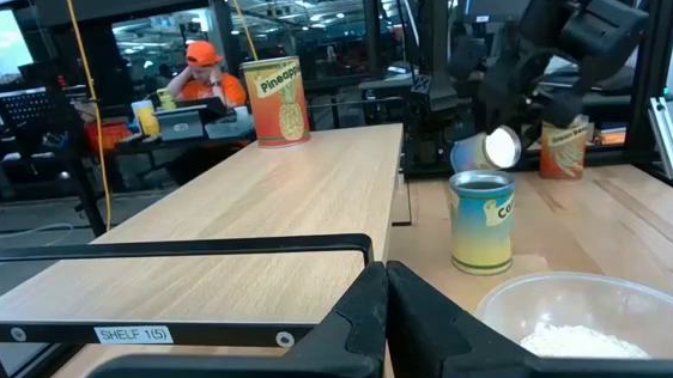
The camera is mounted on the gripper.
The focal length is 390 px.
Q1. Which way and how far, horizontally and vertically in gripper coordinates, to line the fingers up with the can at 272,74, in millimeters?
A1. It's 94 millimeters left and 48 millimeters up.

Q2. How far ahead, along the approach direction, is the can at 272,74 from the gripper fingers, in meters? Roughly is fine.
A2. 0.36 meters or so.

